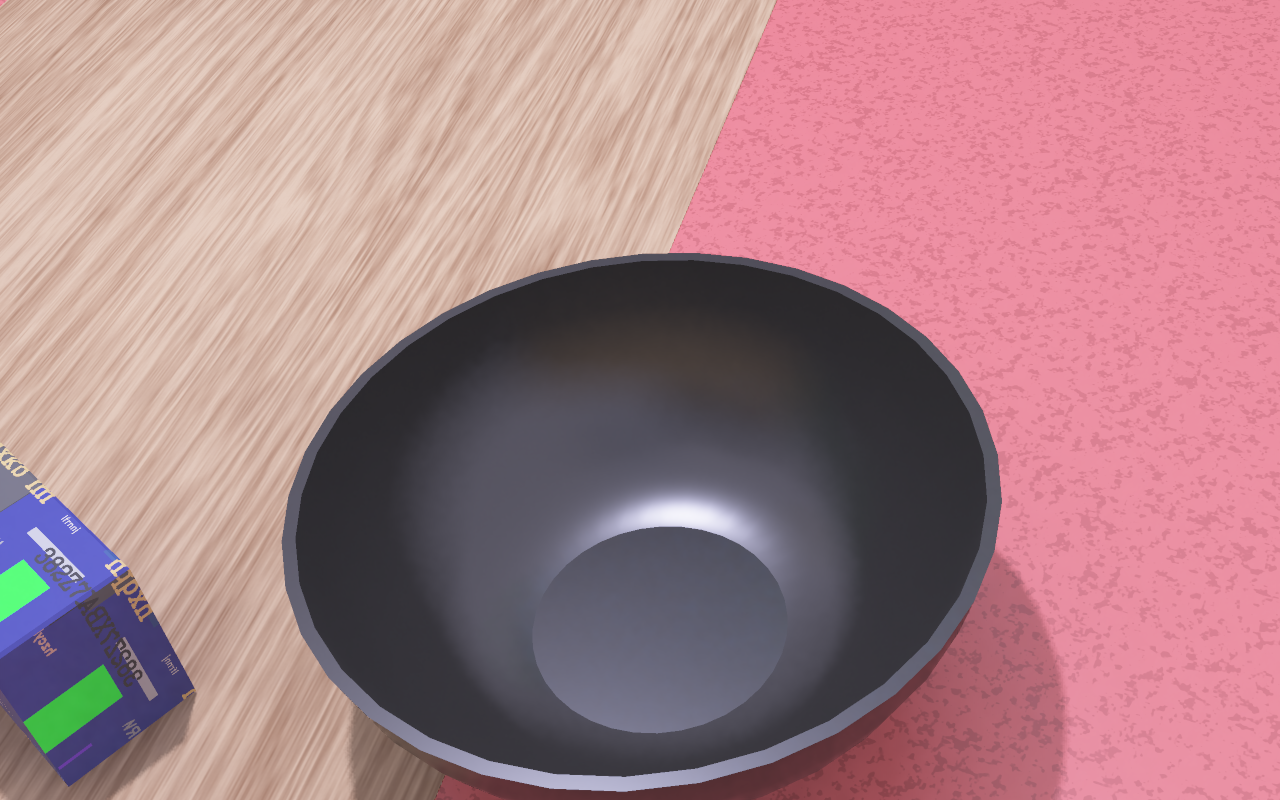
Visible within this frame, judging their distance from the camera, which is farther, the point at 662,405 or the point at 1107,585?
the point at 662,405

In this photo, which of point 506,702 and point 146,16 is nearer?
point 506,702

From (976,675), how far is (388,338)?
0.208m

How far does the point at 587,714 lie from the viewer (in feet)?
1.108

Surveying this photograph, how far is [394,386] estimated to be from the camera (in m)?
0.357

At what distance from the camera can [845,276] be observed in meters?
0.448

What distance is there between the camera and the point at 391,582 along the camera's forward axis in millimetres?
346

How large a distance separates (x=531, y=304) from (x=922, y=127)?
191mm

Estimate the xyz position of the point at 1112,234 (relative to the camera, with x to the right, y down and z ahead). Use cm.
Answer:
(14.5, -5.1, 44.9)

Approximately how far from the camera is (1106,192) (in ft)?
1.522

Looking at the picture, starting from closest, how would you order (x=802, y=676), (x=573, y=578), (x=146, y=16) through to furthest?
(x=802, y=676) < (x=573, y=578) < (x=146, y=16)

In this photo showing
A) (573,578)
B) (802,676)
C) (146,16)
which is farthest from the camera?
(146,16)

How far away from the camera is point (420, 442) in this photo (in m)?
0.364

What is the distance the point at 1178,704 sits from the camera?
32.8 centimetres

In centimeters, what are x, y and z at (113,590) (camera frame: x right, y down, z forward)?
(-11.8, 4.3, 32.6)

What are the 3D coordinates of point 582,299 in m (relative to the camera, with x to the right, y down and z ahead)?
(-0.015, -0.026, 0.376)

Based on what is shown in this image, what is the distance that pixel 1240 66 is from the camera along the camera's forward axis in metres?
0.506

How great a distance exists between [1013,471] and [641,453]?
0.098m

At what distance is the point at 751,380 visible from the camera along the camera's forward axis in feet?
1.238

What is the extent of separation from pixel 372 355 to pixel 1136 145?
257mm

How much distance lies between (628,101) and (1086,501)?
23.9 cm

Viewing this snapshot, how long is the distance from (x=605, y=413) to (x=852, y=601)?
0.274 feet
